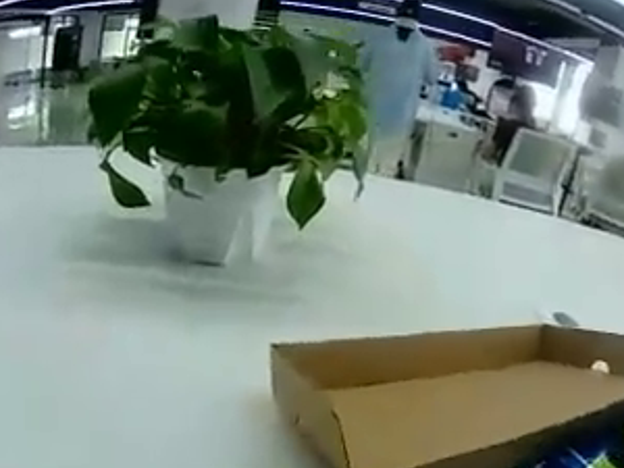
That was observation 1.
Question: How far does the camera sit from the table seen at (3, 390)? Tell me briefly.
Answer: 29.4 cm from the camera.

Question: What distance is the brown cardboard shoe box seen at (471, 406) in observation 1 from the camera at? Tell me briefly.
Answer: The brown cardboard shoe box seen at (471, 406) in observation 1 sits about 27.3 cm away.

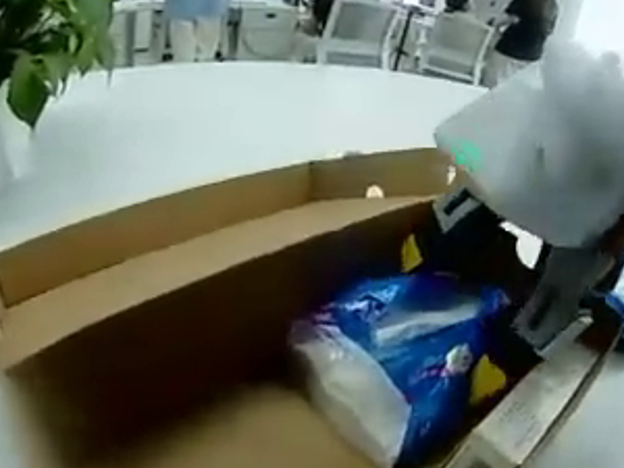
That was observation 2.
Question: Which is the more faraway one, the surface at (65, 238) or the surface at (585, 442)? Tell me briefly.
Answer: The surface at (65, 238).

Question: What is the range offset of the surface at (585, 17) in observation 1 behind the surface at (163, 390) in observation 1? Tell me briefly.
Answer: About 379.9 cm.

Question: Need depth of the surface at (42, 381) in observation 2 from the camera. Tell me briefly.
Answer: It's about 15.3 cm away.

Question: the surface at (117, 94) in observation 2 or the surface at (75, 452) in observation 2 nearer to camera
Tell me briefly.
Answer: That's the surface at (75, 452) in observation 2.

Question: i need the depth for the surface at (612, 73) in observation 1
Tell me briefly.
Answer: It's roughly 447.5 cm from the lens.

